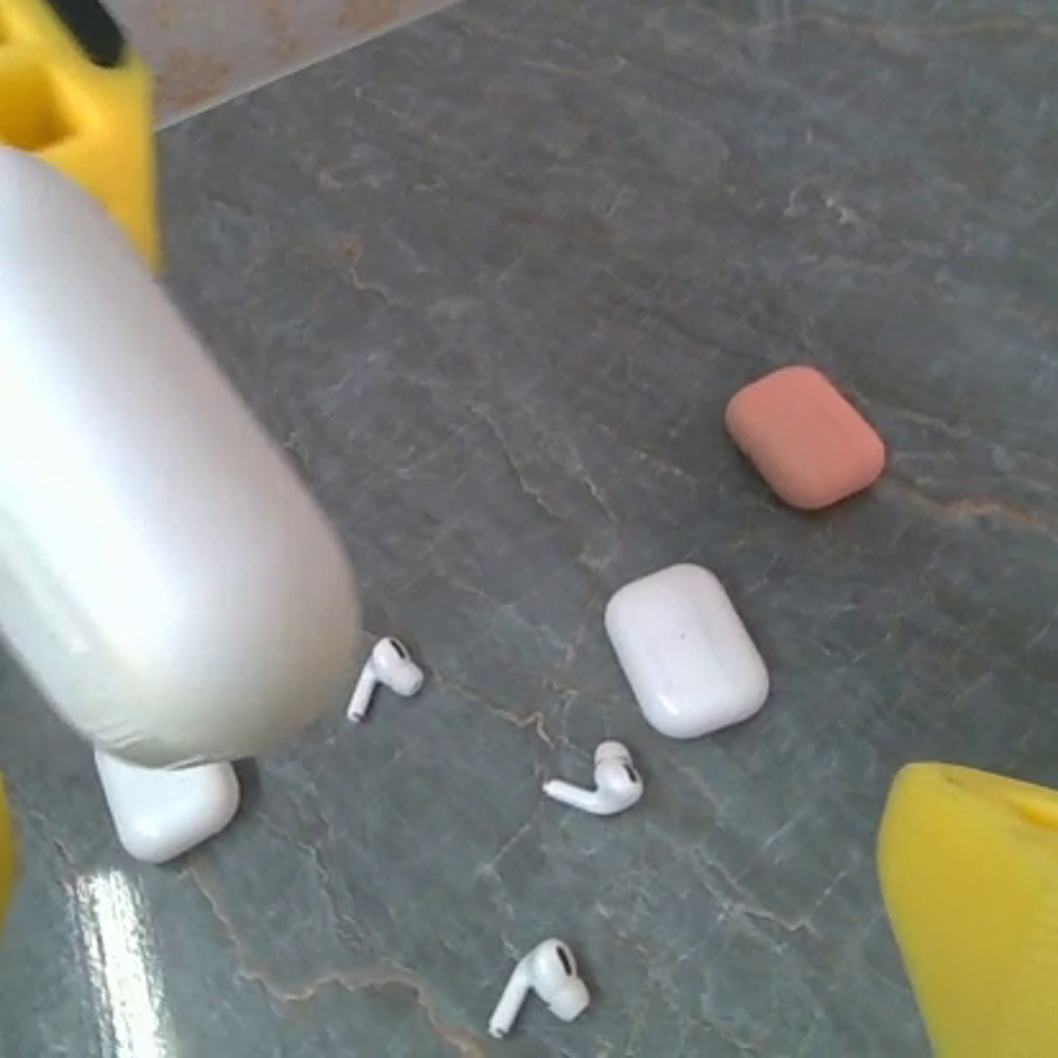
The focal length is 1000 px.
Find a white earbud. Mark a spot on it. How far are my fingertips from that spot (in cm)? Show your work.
Where the fingertips would meet: pixel (447, 811), depth: about 9.3 cm
White earbud: pixel (618, 787), depth: about 32.8 cm
Forward = object depth - fingertip depth = 32.8 - 9.3 = 23.5 cm
Right of the fingertips: about 5.7 cm
Down from the fingertips: about 8.1 cm
Total distance = sqrt(forward^2 + right^2 + down^2) = sqrt(23.5^2 + 5.7^2 + 8.1^2) = 25.5 cm
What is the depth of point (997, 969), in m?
0.08
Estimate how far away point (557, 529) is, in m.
0.40
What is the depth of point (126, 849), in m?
0.36
